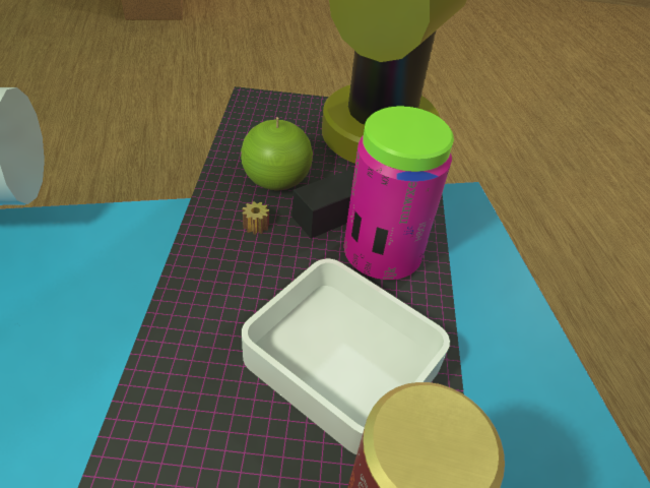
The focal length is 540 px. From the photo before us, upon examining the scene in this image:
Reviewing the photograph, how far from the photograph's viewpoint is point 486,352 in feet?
1.42

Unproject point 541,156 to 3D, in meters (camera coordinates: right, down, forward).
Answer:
(0.710, -0.288, 1.774)

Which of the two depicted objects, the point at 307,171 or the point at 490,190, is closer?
the point at 307,171

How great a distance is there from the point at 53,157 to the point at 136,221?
49.84 inches

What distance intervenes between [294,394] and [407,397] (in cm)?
13.3

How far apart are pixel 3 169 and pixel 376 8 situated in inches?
12.98

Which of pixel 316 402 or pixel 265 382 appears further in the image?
pixel 265 382

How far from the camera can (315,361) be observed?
0.41m

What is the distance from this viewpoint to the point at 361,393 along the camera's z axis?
1.299 feet

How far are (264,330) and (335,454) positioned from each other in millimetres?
108

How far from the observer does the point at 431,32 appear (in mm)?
489

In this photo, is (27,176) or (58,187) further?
(58,187)

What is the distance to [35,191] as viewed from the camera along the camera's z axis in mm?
446

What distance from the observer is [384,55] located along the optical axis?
503 millimetres

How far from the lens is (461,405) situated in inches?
10.39

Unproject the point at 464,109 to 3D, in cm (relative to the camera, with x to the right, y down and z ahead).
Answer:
(50.1, -48.3, 194.2)

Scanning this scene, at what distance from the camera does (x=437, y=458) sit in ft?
0.80

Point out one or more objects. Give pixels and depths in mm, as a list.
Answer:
- jar (396, 190): 400 mm
- gear (255, 218): 494 mm
- box (323, 203): 489 mm
- tray (339, 347): 423 mm
